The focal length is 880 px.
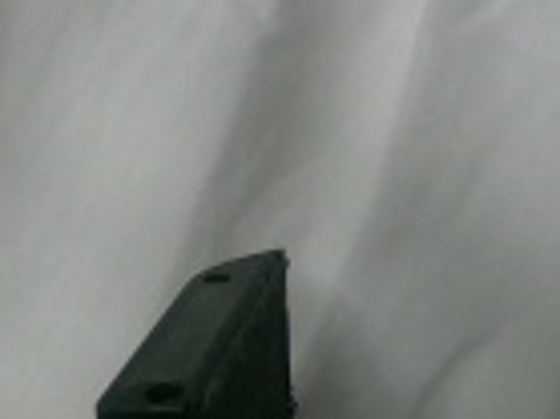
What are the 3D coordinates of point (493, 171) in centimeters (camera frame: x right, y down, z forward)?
(3.5, -0.6, 14.2)

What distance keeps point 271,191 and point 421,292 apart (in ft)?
0.10

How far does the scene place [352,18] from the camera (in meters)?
0.16

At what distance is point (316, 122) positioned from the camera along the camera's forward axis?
0.506 feet

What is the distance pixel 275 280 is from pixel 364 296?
4.5 cm

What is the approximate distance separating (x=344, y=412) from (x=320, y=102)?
0.179 feet

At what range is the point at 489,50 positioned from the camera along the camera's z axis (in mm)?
152

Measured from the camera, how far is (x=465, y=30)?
0.15 m

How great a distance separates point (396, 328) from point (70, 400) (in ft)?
0.17

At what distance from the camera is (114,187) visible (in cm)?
15.4

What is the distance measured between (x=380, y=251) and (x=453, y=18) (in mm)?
46

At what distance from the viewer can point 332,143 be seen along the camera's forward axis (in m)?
0.15

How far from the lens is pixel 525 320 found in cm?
13.2

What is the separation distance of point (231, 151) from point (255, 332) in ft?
0.22

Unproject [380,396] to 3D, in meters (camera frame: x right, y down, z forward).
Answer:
(0.016, 0.029, 0.133)

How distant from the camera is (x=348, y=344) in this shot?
137 mm

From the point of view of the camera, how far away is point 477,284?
135 mm

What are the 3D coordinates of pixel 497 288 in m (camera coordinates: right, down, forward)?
(0.034, 0.012, 0.134)
